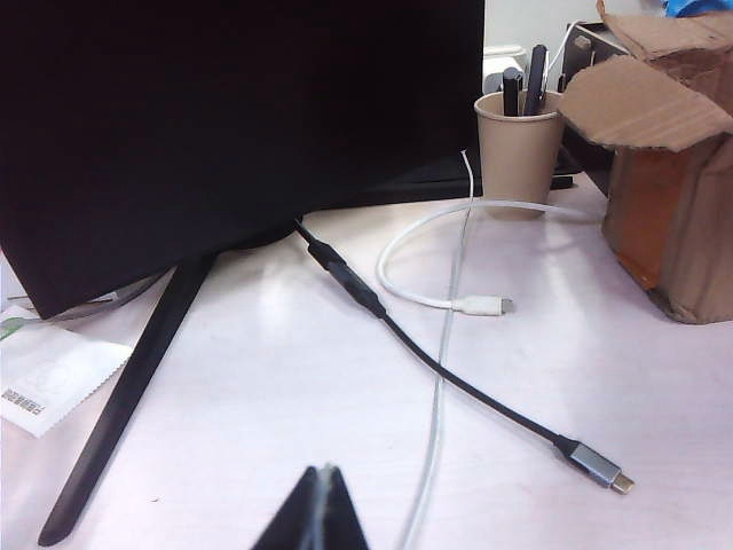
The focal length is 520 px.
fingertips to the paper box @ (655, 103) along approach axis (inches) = 8.3
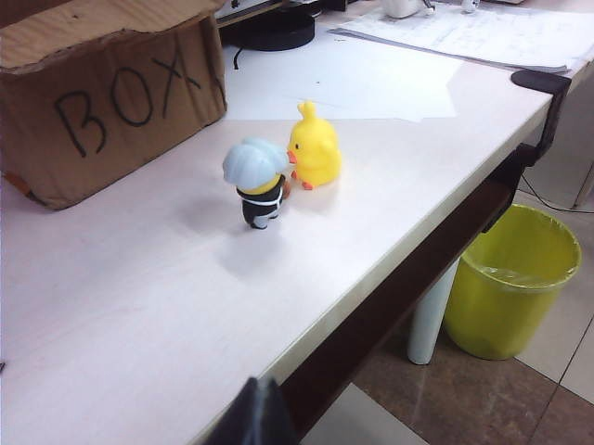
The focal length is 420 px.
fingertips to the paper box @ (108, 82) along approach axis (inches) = 9.9
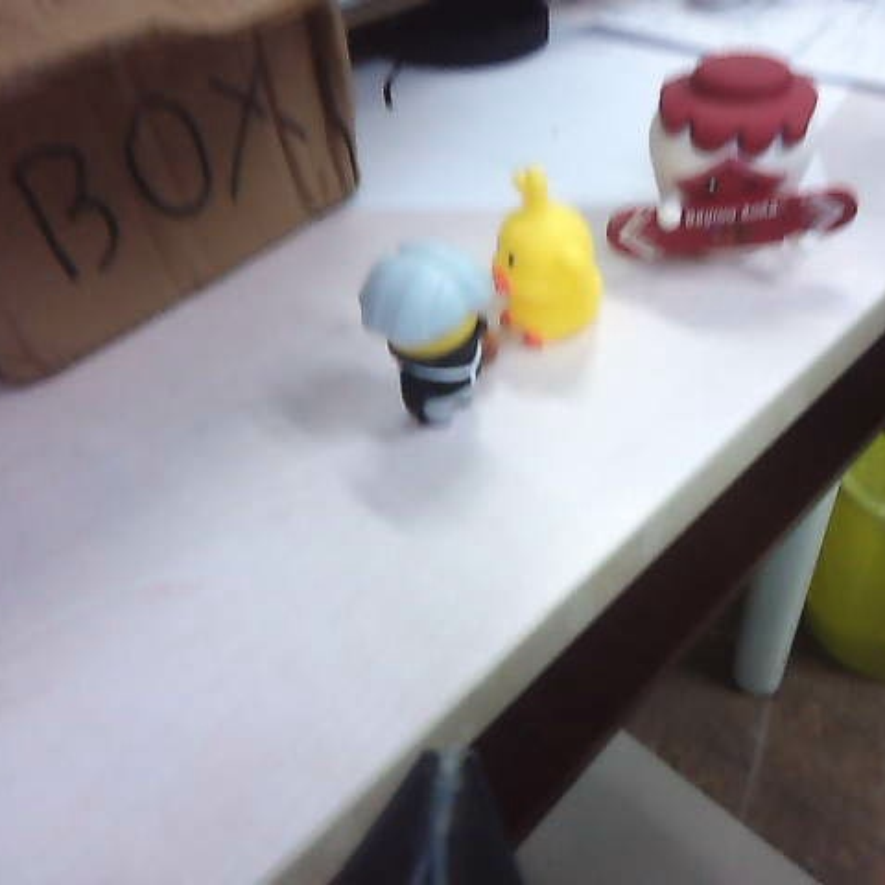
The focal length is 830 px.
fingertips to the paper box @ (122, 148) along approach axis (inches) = 9.7
